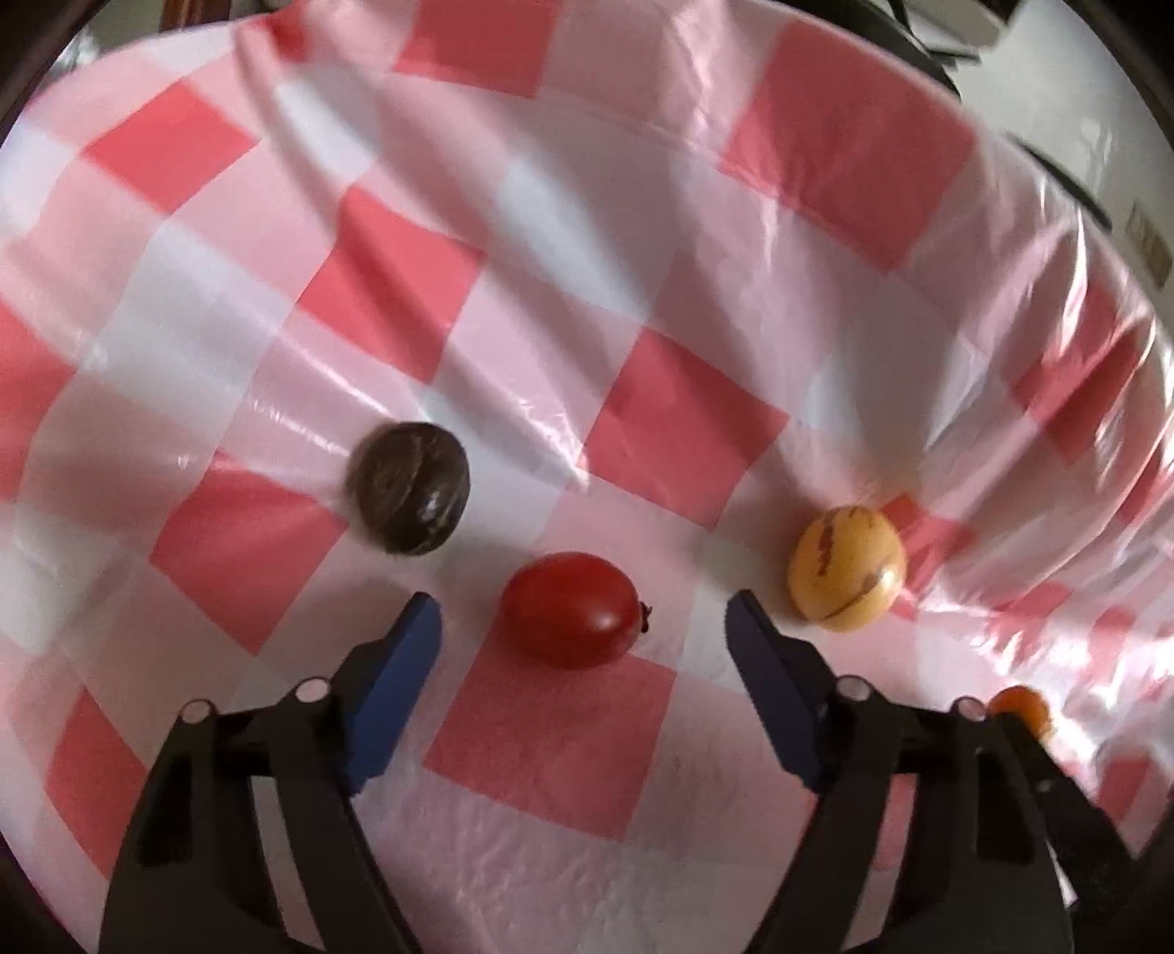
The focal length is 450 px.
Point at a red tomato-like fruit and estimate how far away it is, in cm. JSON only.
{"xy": [571, 611], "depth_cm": 10.9}
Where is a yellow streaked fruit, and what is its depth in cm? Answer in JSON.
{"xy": [846, 577], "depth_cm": 12.5}
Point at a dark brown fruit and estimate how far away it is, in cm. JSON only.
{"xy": [409, 501], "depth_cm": 11.8}
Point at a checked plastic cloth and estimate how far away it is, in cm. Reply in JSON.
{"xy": [661, 309], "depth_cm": 12.9}
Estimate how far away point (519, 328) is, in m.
0.140
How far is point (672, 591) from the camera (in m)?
0.147
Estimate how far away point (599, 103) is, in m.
0.091
